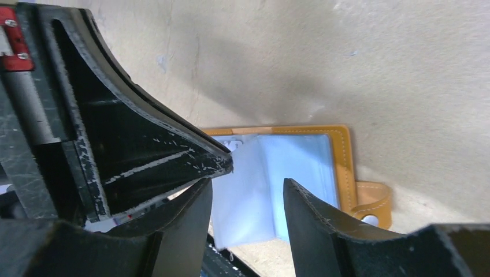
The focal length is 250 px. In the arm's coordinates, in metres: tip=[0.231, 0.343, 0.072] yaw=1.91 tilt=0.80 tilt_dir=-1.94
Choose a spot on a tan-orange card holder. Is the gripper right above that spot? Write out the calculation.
Tan-orange card holder: at (364, 196)
Where the gripper would land: (290, 159)
Error right in the picture: about 0.053 m
Error up in the picture: about -0.015 m
Picture right, in the arm's axes = (cos(yaw), sin(yaw)) = (cos(1.91), sin(1.91)) = (-0.333, 0.943)
Picture up, in the arm's axes = (-sin(yaw), cos(yaw)) = (-0.943, -0.333)
Move = error right * picture right + error up * picture up = 0.053 * (-0.333, 0.943) + (-0.015) * (-0.943, -0.333) = (-0.004, 0.055) m
Target = tip + move = (0.231, 0.343) + (-0.004, 0.055) = (0.227, 0.398) m
Distance to move = sqrt((-0.004)^2 + 0.055^2) = 0.055 m
Lined up (within 0.02 m)? 0.055 >= 0.02, so no
